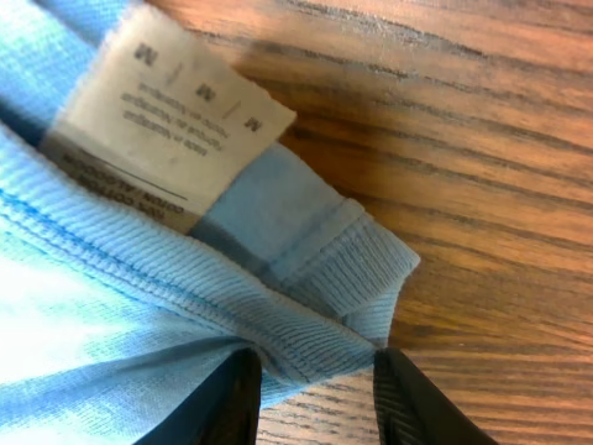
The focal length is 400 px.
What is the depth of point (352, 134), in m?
0.091
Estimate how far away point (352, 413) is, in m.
0.111
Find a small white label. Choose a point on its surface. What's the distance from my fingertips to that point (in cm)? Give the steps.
Where the fingertips would meet: at (315, 368), depth ≈ 9.5 cm
Small white label: at (167, 122), depth ≈ 8.3 cm
Forward = object depth - fingertip depth = 8.3 - 9.5 = -1.2 cm
Right of the fingertips ≈ -3.1 cm
Down from the fingertips ≈ -5.5 cm
Distance = sqrt(forward^2 + right^2 + down^2) = sqrt((-1.2)^2 + (-3.1)^2 + (-5.5)^2) = 6.4 cm
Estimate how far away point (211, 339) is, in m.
0.100
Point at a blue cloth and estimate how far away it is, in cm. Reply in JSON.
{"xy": [90, 307], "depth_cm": 9.5}
